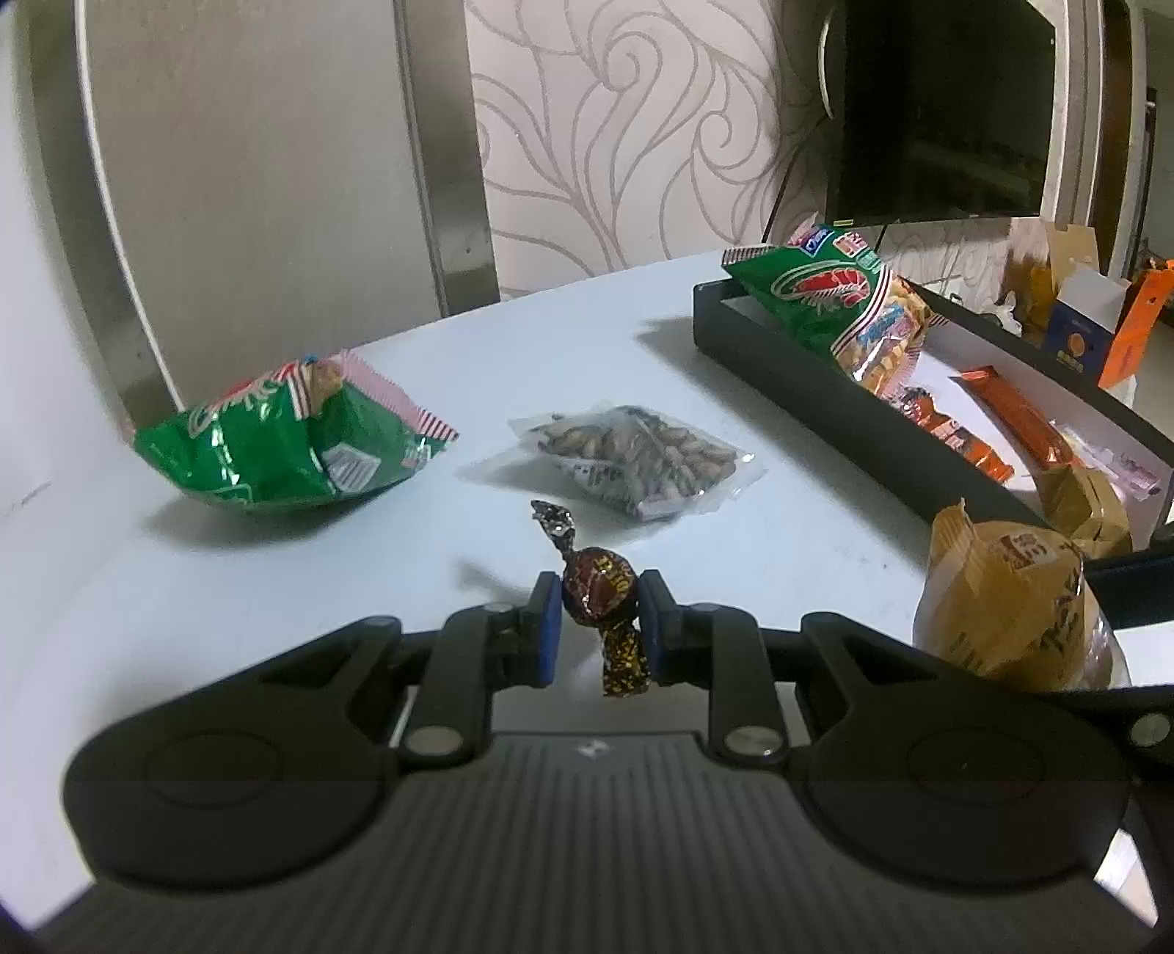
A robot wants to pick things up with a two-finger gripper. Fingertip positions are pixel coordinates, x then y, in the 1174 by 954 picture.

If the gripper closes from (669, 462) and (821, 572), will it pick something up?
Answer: No

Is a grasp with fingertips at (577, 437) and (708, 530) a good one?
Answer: Yes

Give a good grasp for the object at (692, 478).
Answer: [[627, 546], [718, 432]]

